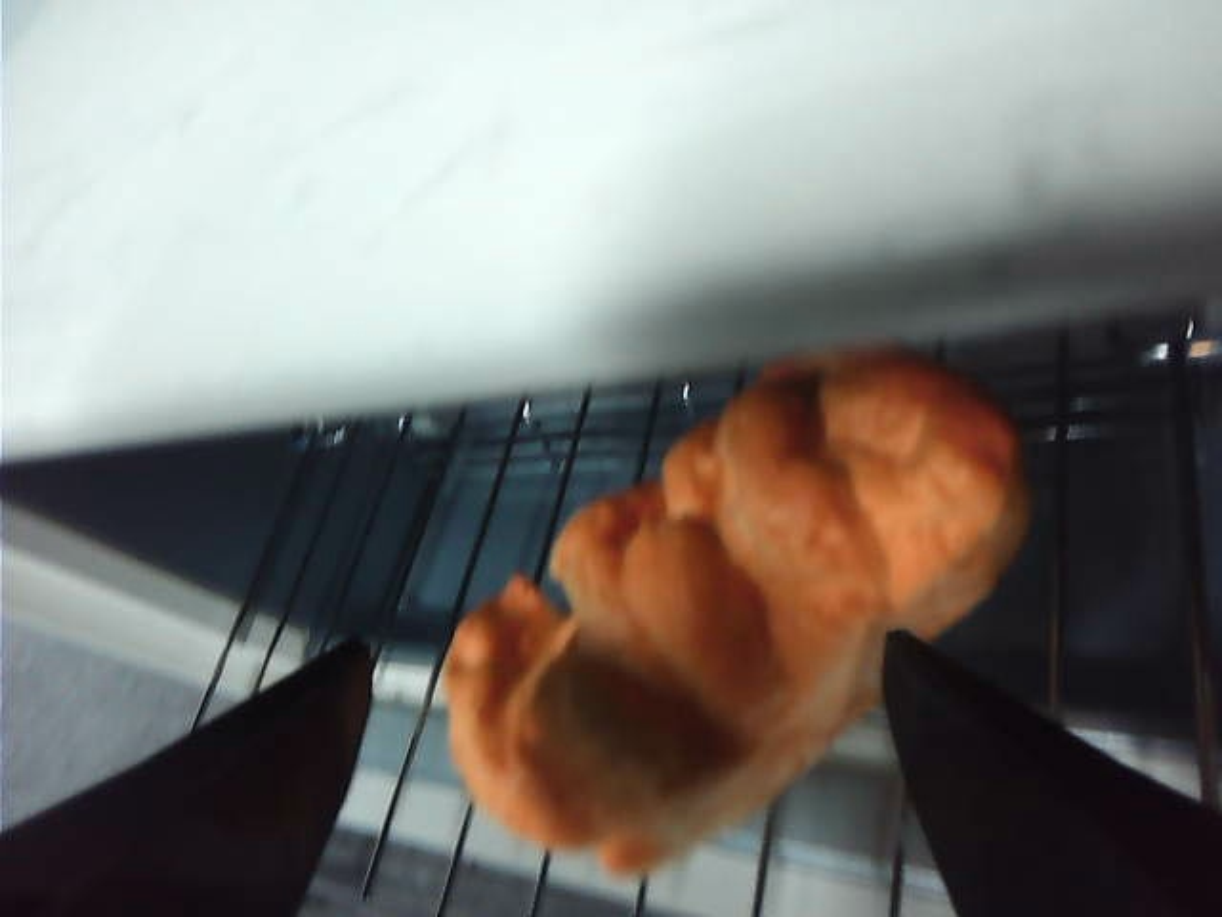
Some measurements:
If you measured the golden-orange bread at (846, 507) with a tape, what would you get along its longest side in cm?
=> 9.8
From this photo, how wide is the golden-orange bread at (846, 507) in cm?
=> 5.1
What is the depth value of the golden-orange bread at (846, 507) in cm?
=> 12.4
